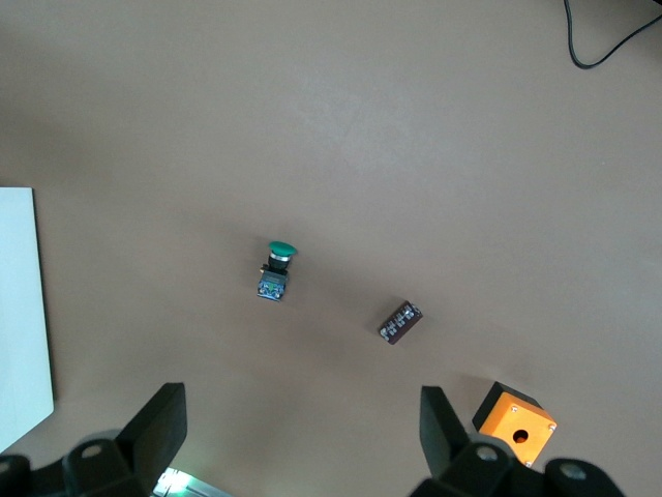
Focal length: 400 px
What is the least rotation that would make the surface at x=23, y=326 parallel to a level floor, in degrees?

88 deg

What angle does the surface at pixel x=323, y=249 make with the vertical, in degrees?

90 deg

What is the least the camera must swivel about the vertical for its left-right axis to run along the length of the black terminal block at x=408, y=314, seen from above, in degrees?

47 deg

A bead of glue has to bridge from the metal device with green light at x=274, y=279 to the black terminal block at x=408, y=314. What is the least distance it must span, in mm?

147 millimetres

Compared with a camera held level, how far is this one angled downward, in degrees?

80 deg

